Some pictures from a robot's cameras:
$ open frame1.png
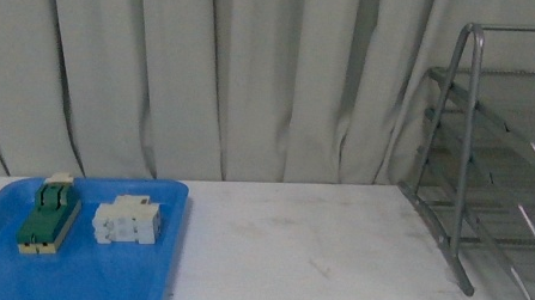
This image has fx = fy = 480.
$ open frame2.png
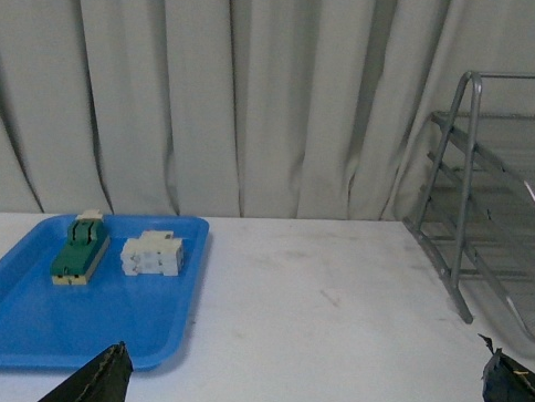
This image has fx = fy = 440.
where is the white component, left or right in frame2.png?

left

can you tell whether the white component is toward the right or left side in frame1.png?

left

